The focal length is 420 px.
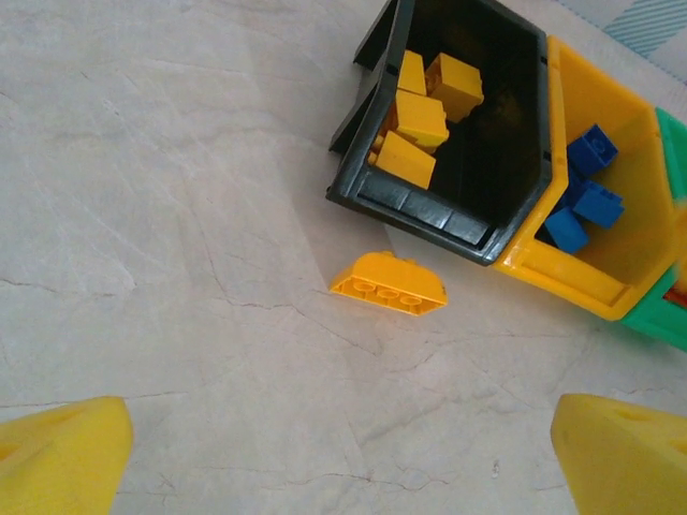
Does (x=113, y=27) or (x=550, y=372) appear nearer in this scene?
(x=113, y=27)

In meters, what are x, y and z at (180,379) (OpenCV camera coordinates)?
(-0.076, 0.059, 0.205)

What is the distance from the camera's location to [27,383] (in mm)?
180

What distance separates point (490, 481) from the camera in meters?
0.26

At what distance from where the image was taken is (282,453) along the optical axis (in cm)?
21.2

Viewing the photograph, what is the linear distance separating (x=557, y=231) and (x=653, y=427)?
0.26 meters

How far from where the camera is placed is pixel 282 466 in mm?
210

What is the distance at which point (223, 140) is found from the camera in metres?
0.26

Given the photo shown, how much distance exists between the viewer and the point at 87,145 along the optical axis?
224mm

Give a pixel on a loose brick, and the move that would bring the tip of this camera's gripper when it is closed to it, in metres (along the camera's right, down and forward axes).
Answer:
[389,283], offset (0.028, -0.021, 0.141)

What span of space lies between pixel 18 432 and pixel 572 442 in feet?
0.35

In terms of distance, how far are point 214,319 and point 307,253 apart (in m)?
0.07

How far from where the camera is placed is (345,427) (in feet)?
0.75

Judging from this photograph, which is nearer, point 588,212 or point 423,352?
point 423,352

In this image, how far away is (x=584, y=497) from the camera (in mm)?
83

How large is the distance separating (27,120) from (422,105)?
234 mm

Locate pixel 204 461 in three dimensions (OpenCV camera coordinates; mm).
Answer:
(-62, 95, 197)
